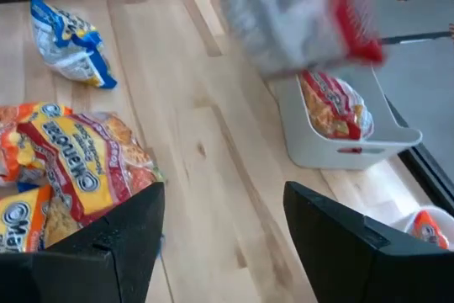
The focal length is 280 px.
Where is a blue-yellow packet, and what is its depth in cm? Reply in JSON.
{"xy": [67, 37], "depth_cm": 35.2}
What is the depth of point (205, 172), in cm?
34.7
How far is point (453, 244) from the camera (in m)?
0.247
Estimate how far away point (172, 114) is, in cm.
38.7
